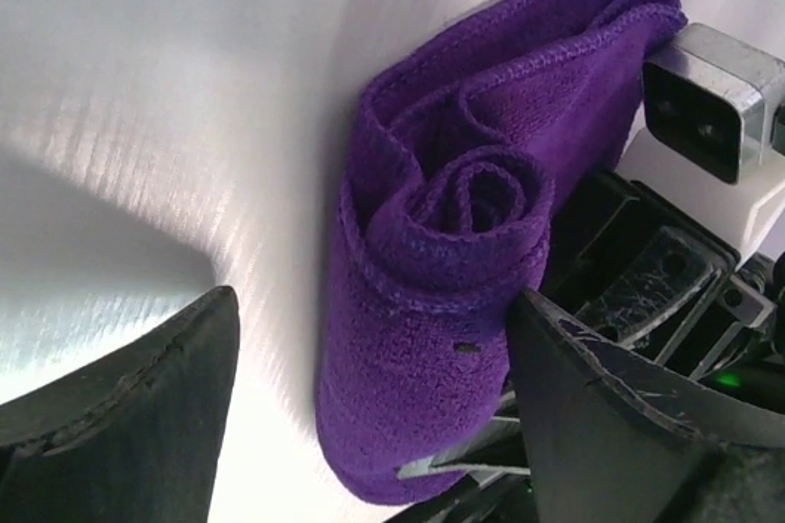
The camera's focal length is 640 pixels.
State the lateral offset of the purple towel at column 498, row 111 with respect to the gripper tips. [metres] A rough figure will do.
My estimate is 0.03 metres right.

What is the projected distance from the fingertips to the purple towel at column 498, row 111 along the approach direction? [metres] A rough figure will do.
0.05 metres more.

